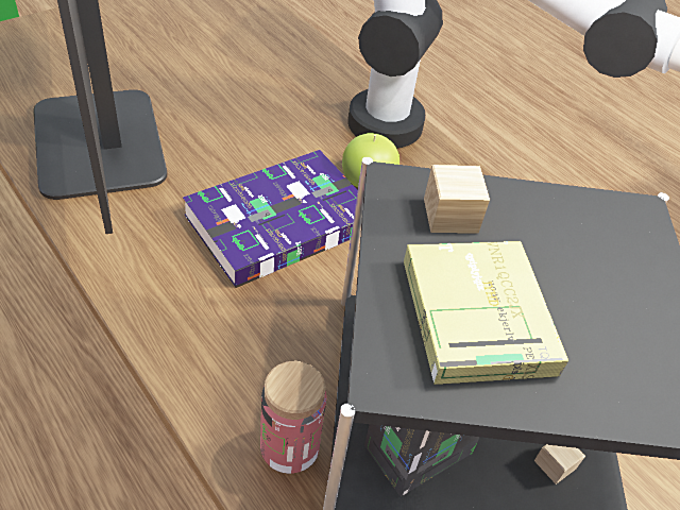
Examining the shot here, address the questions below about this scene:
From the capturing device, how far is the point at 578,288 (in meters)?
0.65

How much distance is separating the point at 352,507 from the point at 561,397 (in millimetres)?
255

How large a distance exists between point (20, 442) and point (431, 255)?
1.11 m

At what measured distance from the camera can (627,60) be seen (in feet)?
3.09

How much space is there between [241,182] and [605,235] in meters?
0.49

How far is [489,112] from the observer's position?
7.483 ft

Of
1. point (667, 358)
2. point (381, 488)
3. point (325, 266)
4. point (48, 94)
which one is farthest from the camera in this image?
point (48, 94)

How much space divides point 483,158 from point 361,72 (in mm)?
958

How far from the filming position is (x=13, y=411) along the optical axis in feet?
4.76

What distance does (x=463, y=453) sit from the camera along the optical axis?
74.3cm

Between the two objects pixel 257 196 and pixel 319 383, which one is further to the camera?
pixel 257 196

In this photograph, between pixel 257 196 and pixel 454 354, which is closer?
pixel 454 354

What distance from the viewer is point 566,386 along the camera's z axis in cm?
57.4

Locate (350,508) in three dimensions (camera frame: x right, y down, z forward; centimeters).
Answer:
(1.0, 24.6, 71.1)

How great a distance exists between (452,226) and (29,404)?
112.5 cm

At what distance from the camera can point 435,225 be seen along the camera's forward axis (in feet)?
2.19

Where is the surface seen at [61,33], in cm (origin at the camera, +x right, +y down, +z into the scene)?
(-47.2, -37.5, 124.0)

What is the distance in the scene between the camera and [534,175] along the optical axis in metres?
2.09

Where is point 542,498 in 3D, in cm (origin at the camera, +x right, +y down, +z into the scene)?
(20.3, 24.5, 73.6)

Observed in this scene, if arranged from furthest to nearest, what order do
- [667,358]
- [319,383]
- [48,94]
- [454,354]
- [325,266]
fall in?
1. [48,94]
2. [325,266]
3. [319,383]
4. [667,358]
5. [454,354]

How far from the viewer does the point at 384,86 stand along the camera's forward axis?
1.06 meters

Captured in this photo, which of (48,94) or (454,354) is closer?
(454,354)

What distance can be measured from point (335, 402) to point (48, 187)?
48.9 cm
